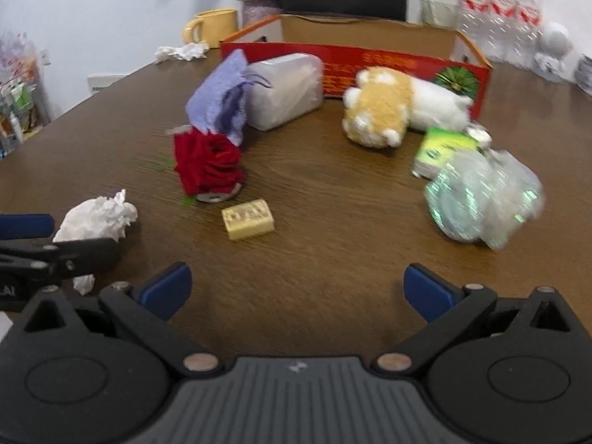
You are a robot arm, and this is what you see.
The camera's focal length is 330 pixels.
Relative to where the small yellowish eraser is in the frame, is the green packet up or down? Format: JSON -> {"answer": "up"}
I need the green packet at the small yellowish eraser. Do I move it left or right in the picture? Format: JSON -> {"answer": "left"}
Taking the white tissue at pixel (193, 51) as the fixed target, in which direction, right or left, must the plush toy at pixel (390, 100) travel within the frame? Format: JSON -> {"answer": "left"}
